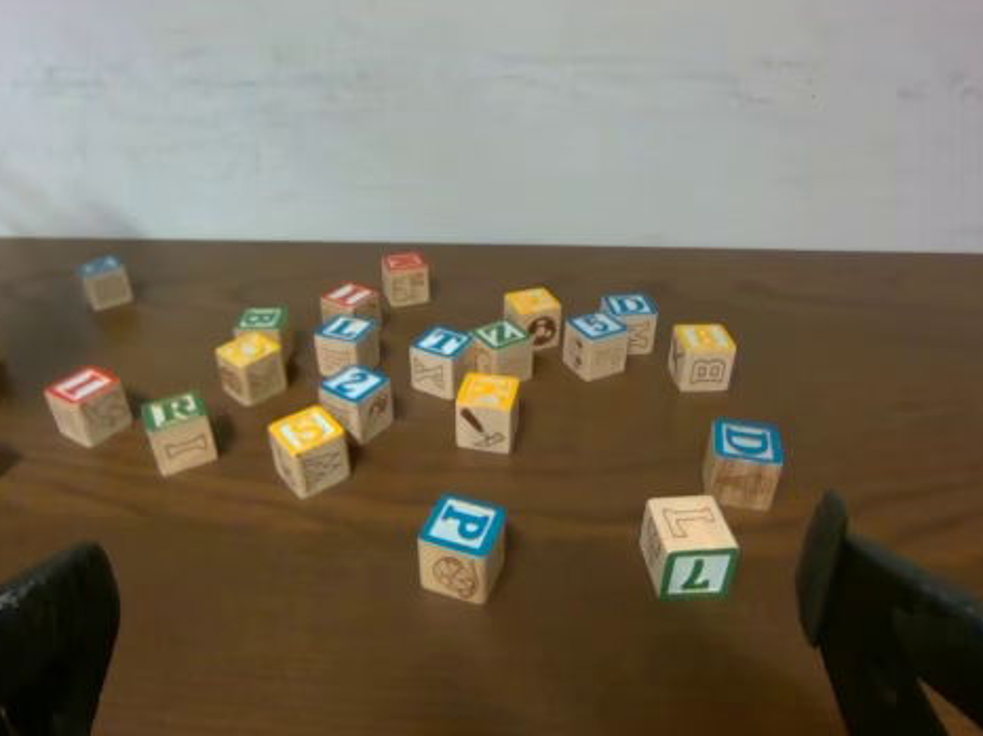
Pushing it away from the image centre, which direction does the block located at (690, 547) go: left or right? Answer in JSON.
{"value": "right"}
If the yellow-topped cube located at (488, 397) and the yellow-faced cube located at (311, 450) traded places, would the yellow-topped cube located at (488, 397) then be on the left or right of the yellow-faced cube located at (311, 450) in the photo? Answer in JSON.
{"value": "left"}
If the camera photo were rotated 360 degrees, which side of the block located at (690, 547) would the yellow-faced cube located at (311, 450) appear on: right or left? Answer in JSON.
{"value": "left"}
